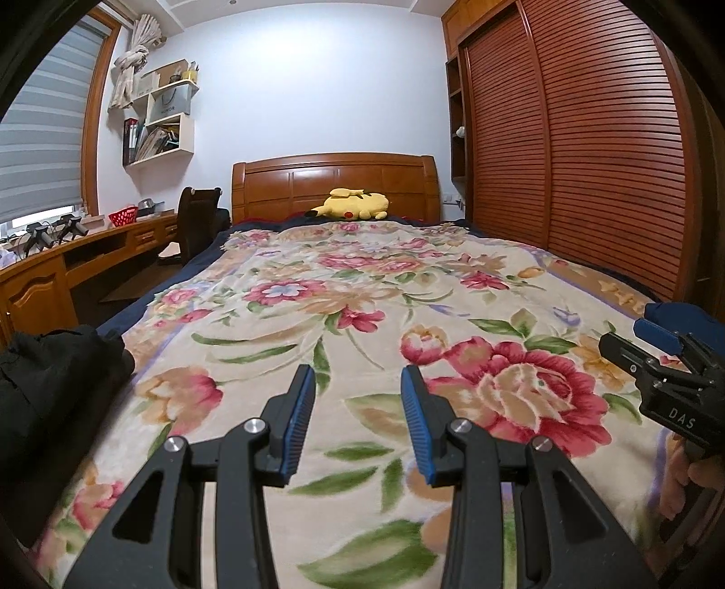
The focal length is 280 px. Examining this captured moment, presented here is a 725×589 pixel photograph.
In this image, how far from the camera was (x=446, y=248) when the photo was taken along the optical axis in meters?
1.14

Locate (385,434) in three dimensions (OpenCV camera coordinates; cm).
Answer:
(2.7, 14.3, 27.1)

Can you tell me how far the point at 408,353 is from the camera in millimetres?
426

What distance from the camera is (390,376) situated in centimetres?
37.0

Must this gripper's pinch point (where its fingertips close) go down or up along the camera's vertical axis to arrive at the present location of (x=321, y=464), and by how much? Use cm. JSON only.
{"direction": "down", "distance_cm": 12.4}

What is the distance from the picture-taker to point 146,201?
5.203ft

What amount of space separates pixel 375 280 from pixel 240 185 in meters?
1.51

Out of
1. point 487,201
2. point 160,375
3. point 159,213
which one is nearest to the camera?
point 160,375

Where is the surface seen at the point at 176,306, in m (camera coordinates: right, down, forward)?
(-0.480, 0.016, 0.615)

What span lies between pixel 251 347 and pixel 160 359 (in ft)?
0.58

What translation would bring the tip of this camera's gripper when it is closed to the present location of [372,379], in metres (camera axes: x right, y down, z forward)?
(0.016, 0.072, 0.235)

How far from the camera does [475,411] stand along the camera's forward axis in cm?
29.2

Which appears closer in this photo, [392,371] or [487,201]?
[392,371]

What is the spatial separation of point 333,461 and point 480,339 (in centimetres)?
32.9

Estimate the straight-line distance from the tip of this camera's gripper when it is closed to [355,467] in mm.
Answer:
160

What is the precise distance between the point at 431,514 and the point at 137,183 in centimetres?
253.4

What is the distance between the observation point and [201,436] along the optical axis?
0.25 m

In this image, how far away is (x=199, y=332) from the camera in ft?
1.59

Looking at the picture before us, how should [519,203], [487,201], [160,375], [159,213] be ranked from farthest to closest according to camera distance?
[159,213]
[487,201]
[519,203]
[160,375]

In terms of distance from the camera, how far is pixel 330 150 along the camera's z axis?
180.0 cm

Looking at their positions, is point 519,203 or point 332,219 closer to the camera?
point 519,203

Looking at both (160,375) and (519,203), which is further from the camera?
(519,203)

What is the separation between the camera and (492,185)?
4.585ft

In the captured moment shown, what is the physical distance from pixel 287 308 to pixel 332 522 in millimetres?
470

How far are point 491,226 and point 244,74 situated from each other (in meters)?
2.10

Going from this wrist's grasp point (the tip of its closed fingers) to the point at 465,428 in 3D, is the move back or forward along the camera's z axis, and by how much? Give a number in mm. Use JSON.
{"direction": "back", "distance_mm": 55}

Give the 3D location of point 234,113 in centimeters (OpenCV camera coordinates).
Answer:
(-93.0, -139.0, 156.7)
